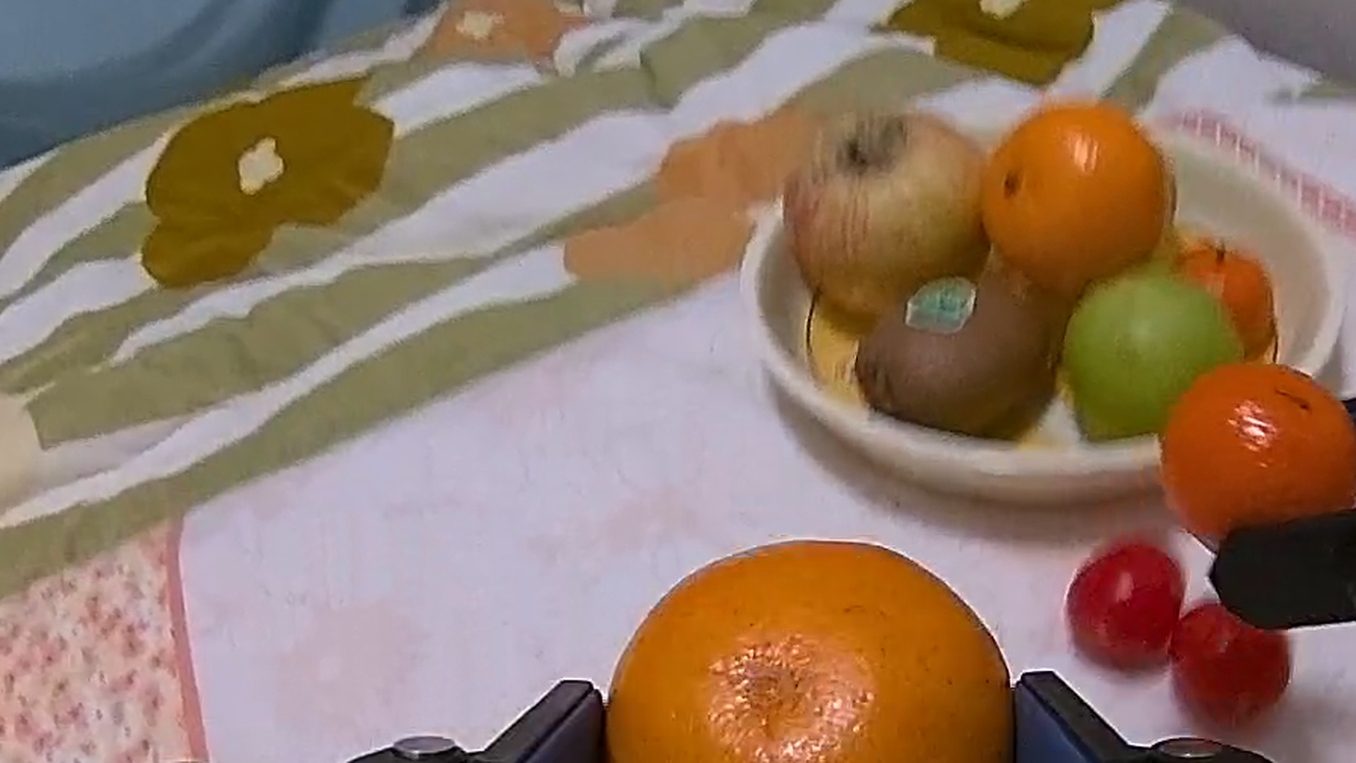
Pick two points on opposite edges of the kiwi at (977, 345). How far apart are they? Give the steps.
True span ~ 5.4 cm
Edge pixels: (878, 325), (1056, 362)
Apparent span = sqrt((1056 - 878)**2 + (362 - 325)**2) = 182 px
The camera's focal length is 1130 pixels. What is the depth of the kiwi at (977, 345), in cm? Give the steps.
Depth = focal length * true span / apparent span = 1130 * 5.4 / 182 = 33.5 cm
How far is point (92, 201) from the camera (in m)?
0.90
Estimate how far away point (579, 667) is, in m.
0.30
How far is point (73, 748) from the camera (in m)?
0.29
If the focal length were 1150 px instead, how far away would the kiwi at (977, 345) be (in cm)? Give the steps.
Depth = focal length * true span / apparent span = 1150 * 5.4 / 182 = 34.1 cm
